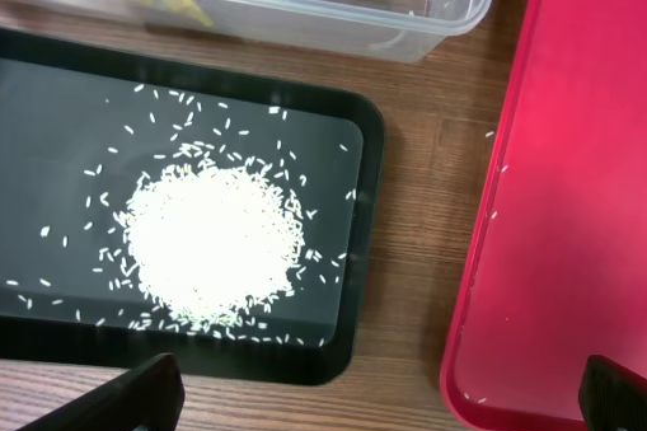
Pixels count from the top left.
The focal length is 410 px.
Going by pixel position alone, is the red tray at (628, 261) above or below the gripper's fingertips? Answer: In the picture, the red tray at (628, 261) is above the gripper's fingertips.
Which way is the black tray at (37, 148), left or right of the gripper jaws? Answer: Left, no doubt.
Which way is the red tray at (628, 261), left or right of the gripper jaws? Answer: Right, no doubt.
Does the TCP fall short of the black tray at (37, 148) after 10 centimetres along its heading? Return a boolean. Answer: True
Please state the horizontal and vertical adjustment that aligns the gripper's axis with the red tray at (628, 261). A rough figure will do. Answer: Move the gripper 8 inches right and 4 inches down.
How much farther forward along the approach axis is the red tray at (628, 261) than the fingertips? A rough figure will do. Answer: It's 8 inches.
